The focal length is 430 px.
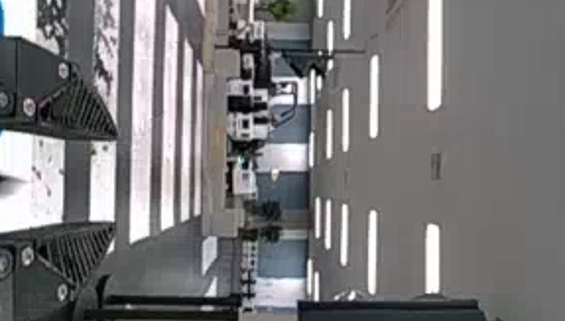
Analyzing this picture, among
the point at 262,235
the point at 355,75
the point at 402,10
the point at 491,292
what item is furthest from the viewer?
the point at 262,235

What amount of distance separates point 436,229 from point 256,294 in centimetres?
803.7

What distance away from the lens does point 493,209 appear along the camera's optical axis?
3121 mm

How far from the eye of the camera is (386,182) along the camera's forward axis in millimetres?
5712

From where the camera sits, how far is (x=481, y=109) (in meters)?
3.336

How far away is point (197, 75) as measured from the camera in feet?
19.432

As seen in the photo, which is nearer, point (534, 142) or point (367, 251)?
point (534, 142)

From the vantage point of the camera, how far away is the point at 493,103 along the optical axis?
3.175 m

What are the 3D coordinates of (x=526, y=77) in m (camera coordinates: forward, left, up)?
(2.791, -1.517, 0.514)

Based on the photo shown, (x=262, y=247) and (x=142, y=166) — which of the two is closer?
(x=142, y=166)

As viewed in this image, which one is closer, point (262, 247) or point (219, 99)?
point (219, 99)

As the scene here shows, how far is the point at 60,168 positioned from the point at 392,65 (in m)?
4.507

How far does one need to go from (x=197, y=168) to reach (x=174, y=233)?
1.647 meters

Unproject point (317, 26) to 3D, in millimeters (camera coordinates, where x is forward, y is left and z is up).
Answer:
(11201, -883, 3434)

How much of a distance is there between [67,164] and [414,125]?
3.646m

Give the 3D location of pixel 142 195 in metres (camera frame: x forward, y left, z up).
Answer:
(3.344, 1.127, -0.286)

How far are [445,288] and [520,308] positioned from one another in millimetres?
1106

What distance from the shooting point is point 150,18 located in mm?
3648

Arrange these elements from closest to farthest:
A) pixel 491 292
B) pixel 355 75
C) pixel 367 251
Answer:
pixel 491 292 < pixel 367 251 < pixel 355 75

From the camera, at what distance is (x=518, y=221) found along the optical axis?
2.821 m

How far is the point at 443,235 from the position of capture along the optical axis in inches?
153.57

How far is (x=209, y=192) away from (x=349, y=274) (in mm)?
3124

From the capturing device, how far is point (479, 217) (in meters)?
3.322
